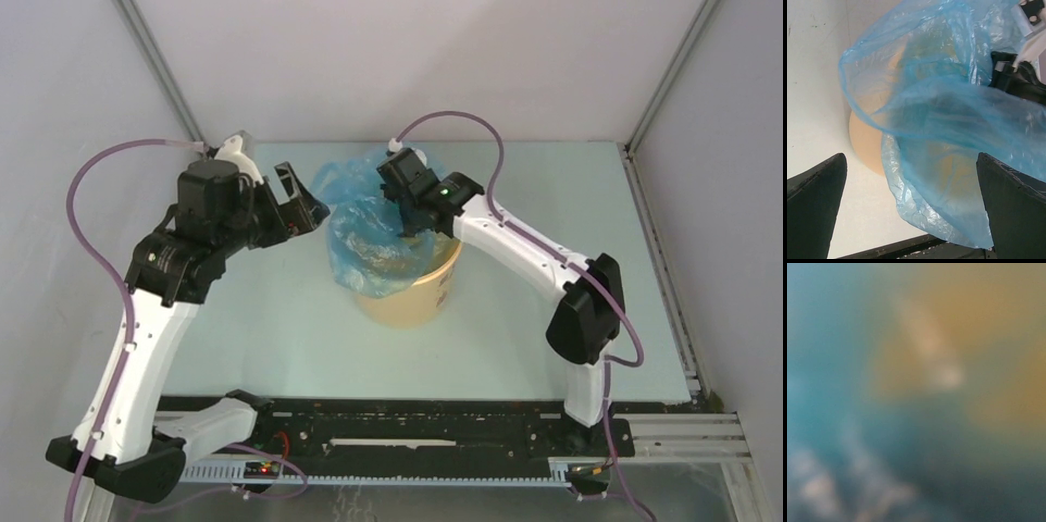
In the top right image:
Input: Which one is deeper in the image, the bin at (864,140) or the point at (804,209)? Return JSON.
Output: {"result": "bin at (864,140)"}
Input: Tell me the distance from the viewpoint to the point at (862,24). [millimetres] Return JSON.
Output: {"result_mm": 504}
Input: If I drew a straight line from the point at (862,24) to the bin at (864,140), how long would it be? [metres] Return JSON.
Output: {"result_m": 0.254}
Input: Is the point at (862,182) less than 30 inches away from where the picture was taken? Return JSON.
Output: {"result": true}
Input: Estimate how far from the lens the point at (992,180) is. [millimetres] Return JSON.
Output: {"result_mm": 119}
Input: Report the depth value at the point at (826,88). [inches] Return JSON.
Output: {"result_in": 17.8}
